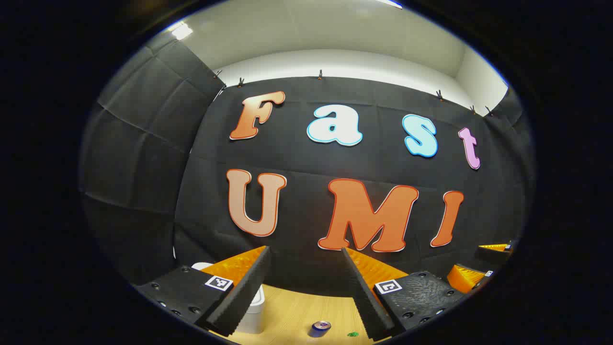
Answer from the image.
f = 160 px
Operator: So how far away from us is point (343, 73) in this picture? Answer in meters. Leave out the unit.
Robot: 0.806
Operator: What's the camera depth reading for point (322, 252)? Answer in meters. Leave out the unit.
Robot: 0.537
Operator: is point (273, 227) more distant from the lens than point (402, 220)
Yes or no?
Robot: yes
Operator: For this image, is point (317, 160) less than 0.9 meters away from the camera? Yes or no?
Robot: yes
